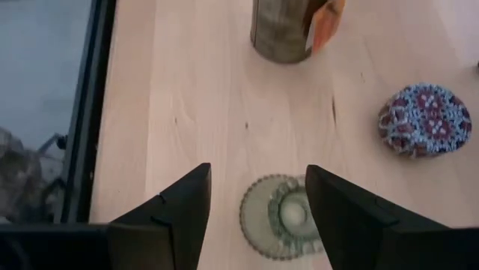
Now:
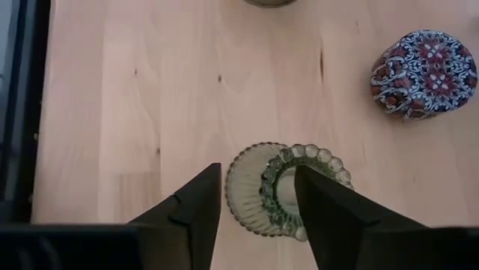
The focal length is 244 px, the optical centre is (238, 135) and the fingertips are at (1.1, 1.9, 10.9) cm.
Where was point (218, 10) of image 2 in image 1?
[243, 68]
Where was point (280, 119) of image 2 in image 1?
[300, 159]
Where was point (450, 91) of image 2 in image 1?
[448, 135]
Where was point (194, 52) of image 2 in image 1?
[224, 103]
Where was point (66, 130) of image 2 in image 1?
[118, 170]
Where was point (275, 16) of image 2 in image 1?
[292, 72]
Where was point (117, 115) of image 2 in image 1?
[160, 156]
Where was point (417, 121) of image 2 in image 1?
[423, 160]
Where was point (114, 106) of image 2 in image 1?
[157, 149]
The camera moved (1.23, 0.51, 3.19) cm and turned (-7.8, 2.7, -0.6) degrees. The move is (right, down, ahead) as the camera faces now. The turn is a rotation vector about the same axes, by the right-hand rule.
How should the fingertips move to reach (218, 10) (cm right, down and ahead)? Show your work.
Same point in image 1: (243, 68)
Lens distortion: small
Corrected for the turn = (243, 68) rotated by (7.8, -2.7, 0.6) degrees = (232, 31)
Shift in y = 31 - 10 = 21 px
Pixels from centre = 31 - 135 = -104 px
Depth = (focal length * move down - pixels from centre * move ahead) / shift = (244 * 0.51 - (-104) * 3.19) / 21 = (124.44 - (-331.76)) / 21 = 456.2 / 21 = 21.7 cm
Right of the camera = (x - centre x) * depth / focal length = (218 - 238) * 21.7 / 244 = -1.8 cm
Down from the camera = (y - centre y) * depth / focal length = (10 - 135) * 21.7 / 244 = -11.1 cm
Offset = (right, down, depth) - fingertips = (-1.8, -11.1, 21.7) - (1.1, 1.9, 10.9) = (-2.9, -13.0, 10.8) cm
Between the fingers? no
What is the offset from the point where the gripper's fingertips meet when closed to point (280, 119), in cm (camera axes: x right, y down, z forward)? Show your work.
Same point in image 1: (300, 159)
Lens distortion: small
Corrected for the turn = (300, 159) rotated by (7.8, -2.7, 0.6) degrees = (288, 126)
Shift in x = 288 - 280 = 8 px, too small to triangulate
Depth: about 19.6 cm
Right of the camera = (x - centre x) * depth / focal length = (280 - 238) * 19.6 / 244 = 3.4 cm
Down from the camera = (y - centre y) * depth / focal length = (119 - 135) * 19.6 / 244 = -1.3 cm
Offset = (right, down, depth) - fingertips = (3.4, -1.3, 19.6) - (1.1, 1.9, 10.9) = (2.3, -3.2, 8.7) cm
Between the fingers? no
